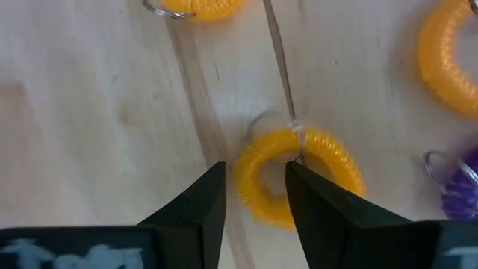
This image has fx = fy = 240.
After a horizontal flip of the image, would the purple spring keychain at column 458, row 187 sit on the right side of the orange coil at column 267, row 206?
no
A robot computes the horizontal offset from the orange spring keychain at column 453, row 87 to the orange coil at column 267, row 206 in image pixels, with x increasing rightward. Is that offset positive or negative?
negative
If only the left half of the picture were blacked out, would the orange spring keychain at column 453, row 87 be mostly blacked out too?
no
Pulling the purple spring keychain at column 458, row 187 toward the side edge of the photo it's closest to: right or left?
right
